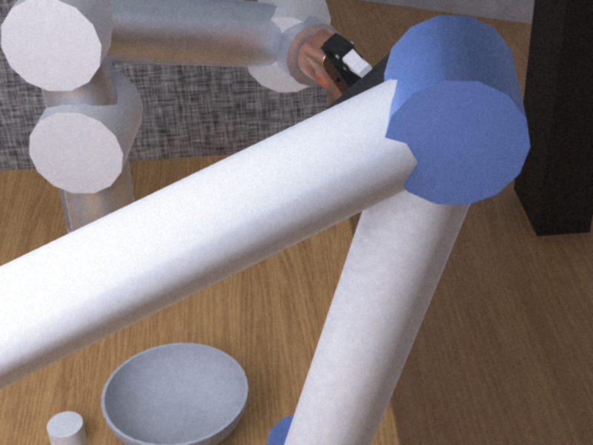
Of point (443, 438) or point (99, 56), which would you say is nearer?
point (99, 56)

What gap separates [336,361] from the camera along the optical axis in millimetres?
616

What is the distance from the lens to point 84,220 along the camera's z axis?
39.68 inches

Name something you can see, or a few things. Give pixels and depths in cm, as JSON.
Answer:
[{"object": "cap", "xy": [67, 429], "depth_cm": 89.3}]

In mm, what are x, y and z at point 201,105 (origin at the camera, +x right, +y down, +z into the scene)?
(-140, -171, 1467)

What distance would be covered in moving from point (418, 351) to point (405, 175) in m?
1.609

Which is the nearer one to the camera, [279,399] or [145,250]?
[145,250]

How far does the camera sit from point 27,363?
1.627ft

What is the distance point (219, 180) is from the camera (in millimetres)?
501

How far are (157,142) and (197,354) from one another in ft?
1.992

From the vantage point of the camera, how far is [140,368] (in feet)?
3.099

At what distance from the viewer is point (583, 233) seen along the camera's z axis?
2406mm

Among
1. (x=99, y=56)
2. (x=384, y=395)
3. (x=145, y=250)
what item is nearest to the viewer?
(x=145, y=250)

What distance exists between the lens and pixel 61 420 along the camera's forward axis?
2.959 ft

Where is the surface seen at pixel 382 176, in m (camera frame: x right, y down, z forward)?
(0.043, -0.023, 0.507)

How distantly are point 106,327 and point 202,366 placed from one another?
1.510ft

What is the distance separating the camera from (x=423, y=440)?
1.879 metres

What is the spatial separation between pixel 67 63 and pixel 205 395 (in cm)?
33.2
